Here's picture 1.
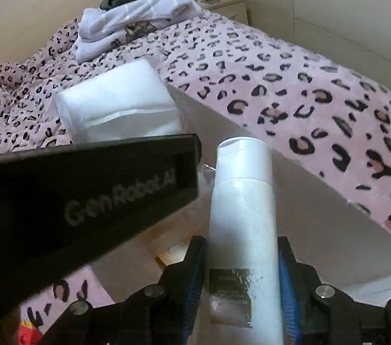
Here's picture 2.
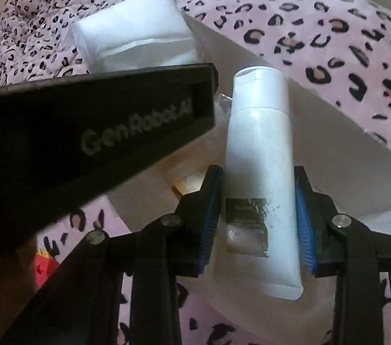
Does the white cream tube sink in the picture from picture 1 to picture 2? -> no
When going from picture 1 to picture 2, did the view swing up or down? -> down
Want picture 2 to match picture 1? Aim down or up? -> up
